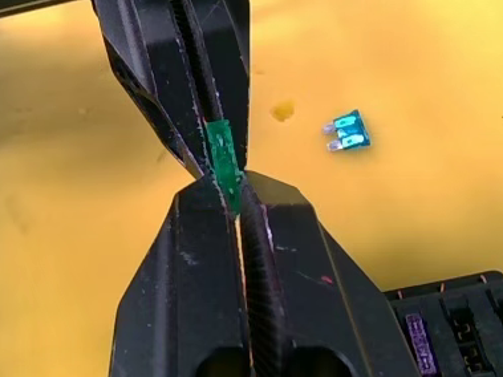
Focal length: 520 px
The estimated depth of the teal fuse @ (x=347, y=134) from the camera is twenty-three centimetres.
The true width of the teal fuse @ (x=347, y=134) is two centimetres.
